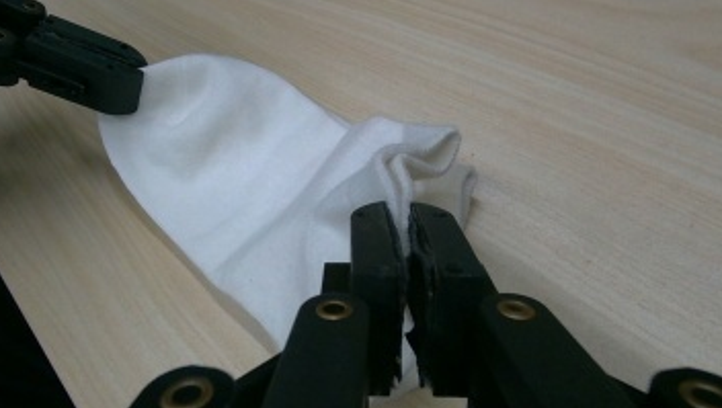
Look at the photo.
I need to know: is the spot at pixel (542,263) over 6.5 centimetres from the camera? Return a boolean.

True

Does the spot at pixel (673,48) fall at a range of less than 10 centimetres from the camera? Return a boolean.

False

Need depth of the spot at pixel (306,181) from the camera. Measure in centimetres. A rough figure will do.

17

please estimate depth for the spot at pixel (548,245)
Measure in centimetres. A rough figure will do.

14

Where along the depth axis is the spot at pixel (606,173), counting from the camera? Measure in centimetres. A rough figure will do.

15

